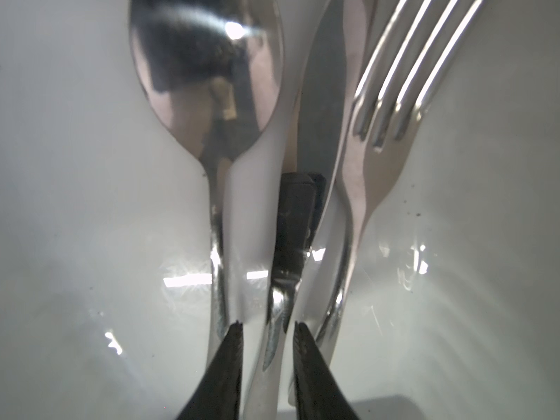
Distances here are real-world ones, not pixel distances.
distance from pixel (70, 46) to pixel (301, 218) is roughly 80 mm
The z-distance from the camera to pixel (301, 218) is 83 mm.
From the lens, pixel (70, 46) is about 58 mm away.
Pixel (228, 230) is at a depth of 85 mm.
